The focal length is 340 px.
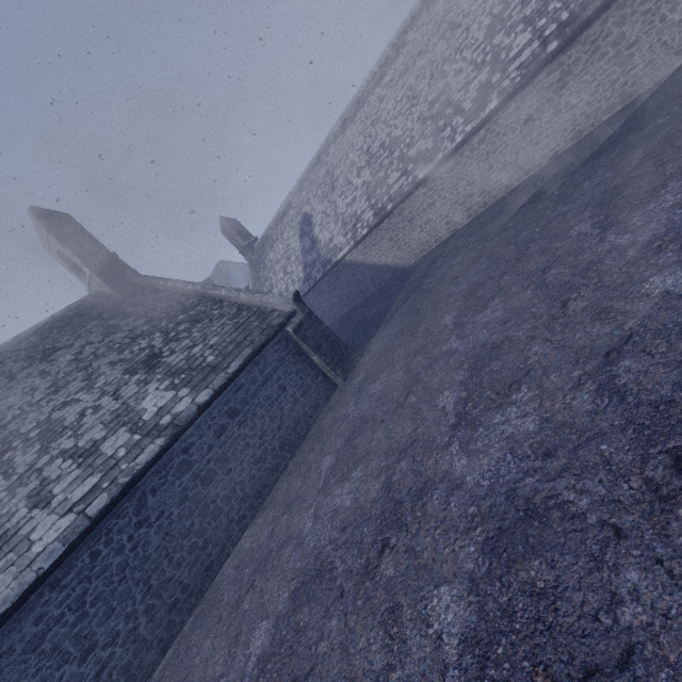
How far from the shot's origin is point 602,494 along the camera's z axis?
120 inches

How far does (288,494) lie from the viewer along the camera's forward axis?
317 inches

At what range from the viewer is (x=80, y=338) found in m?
11.6

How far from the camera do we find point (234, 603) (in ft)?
20.5

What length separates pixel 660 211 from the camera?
554 cm

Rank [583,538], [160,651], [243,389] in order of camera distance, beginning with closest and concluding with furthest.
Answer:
[583,538] < [160,651] < [243,389]

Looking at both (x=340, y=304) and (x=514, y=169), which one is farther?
(x=340, y=304)

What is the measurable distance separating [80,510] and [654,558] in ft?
29.3

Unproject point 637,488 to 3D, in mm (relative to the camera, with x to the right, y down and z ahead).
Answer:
(2519, 1253, 2895)

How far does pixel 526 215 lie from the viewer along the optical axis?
33.7 feet

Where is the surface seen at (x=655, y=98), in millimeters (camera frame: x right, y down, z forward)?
(8816, -6787, 9547)

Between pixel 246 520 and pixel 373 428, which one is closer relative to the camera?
pixel 373 428

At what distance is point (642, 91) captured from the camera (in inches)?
428

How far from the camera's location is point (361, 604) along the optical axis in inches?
162

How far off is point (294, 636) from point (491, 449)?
3.62 metres

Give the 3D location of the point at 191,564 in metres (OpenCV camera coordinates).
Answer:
(-3.29, 4.91, 7.50)

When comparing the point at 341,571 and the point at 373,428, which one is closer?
the point at 341,571

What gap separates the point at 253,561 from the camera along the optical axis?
6941 millimetres

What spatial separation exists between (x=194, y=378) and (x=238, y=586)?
5127 mm

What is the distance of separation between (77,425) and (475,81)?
1790 cm

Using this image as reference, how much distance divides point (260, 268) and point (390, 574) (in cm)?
2891

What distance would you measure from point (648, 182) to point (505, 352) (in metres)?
4.45

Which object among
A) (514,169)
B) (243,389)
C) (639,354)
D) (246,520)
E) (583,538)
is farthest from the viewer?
(514,169)
